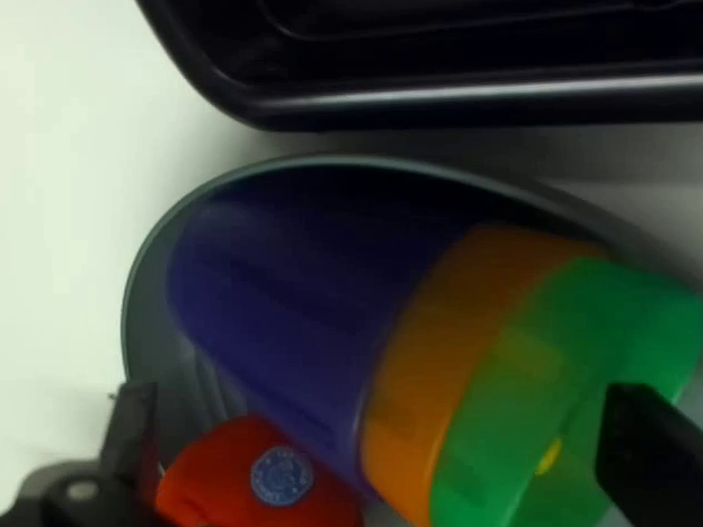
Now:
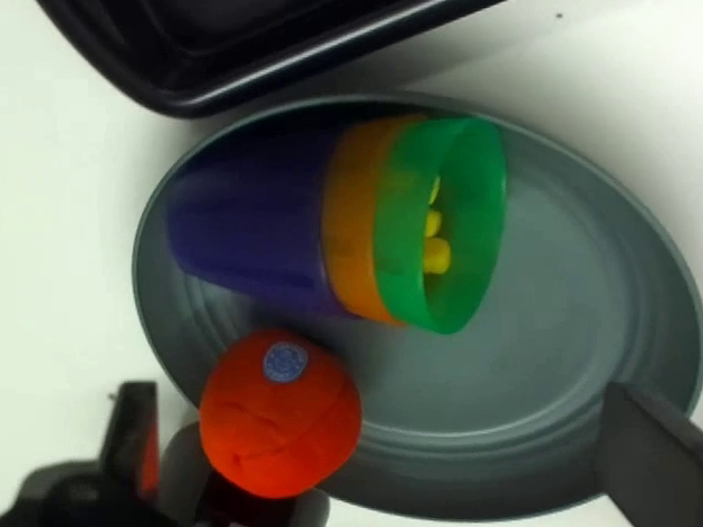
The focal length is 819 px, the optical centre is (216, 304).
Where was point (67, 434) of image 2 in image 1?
[31, 415]
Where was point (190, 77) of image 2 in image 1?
[270, 65]
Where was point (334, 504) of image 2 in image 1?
out of view
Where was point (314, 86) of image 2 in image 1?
[445, 139]
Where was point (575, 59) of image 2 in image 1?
out of view
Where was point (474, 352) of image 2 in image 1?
out of view
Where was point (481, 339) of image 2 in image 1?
out of view
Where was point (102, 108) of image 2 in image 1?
[153, 66]
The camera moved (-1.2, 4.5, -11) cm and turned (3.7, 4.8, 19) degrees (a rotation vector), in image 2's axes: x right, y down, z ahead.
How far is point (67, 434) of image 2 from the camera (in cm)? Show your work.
Same point in image 1: (31, 415)
Lens distortion: small
Corrected for the turn = (31, 415) rotated by (-3.7, -4.8, -19) degrees = (13, 539)
Shift in y = 539 - 434 = 105 px
Pixels from centre = 539 - 304 = 235 px
Depth = (focal length * move down - pixels from centre * move ahead) / shift = (819 * 4.5 - 235 * (-11)) / 105 = (3685.5 - (-2585)) / 105 = 6270.5 / 105 = 59.7 cm
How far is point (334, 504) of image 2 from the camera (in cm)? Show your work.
Same point in image 1: out of view, so can't triangulate
Depth ~ 52.3 cm
